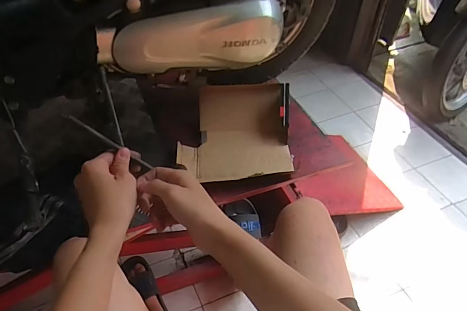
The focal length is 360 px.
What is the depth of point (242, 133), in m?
0.792
